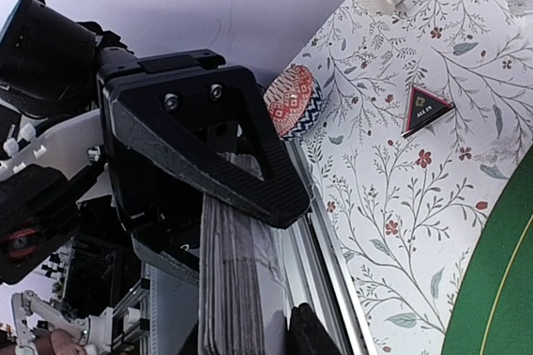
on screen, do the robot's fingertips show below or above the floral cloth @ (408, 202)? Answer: The robot's fingertips appear below the floral cloth @ (408, 202) in the image.
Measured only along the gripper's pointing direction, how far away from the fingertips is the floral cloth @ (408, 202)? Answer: Around 17.9 cm forward.
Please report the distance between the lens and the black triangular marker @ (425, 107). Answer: 30.5 cm from the camera.
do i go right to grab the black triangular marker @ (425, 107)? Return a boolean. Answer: true
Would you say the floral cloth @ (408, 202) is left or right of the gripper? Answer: Right for the floral cloth @ (408, 202).
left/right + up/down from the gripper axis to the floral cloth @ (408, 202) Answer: The gripper should go 15.4 cm right and 8.1 cm down.
